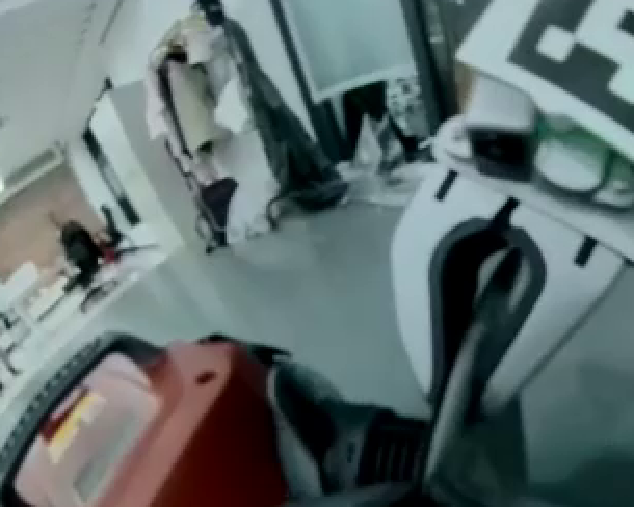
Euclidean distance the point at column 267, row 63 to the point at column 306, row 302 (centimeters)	179
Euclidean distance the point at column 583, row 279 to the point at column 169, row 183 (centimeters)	321
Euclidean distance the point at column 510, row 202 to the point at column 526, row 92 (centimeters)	5
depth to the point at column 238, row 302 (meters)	1.26
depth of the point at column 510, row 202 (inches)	5
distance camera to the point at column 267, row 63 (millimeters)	2085
